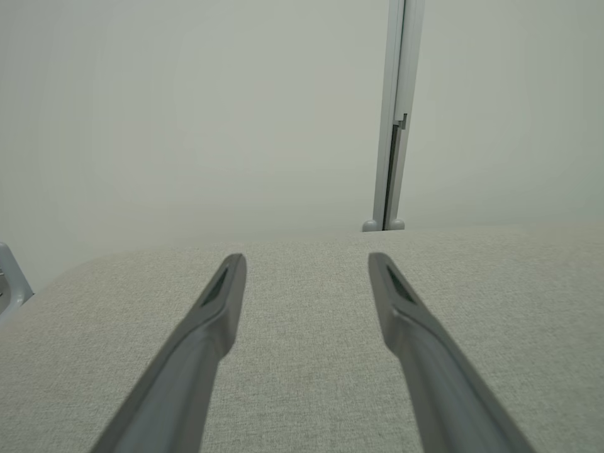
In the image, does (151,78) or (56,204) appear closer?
(151,78)

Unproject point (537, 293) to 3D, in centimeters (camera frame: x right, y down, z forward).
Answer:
(25.3, 7.2, 30.9)

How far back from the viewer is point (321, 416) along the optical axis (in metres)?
0.207

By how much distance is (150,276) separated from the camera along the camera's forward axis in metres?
0.396

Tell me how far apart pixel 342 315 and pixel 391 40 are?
24.19 inches

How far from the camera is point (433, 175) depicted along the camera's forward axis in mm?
769

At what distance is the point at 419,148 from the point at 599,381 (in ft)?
2.016

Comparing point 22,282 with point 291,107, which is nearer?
point 291,107

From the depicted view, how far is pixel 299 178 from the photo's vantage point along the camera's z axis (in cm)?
76.8

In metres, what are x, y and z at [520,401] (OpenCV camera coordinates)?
(0.159, 0.128, 0.205)

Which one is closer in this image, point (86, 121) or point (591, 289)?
point (591, 289)

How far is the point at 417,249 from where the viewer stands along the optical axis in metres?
0.416

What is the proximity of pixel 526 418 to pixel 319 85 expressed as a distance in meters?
0.668

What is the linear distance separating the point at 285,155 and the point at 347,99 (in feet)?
0.616

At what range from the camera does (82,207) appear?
2.549ft

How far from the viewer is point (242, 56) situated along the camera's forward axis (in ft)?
2.144

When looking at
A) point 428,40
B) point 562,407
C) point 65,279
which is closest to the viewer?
point 562,407

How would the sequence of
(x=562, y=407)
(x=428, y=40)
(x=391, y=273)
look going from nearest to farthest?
(x=391, y=273) → (x=562, y=407) → (x=428, y=40)

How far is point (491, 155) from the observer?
74.7cm

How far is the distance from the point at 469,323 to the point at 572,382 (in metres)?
0.085

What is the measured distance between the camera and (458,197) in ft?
2.606

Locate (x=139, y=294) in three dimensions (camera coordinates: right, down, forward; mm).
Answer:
(-186, 78, 358)

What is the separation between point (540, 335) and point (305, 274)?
24.1 centimetres
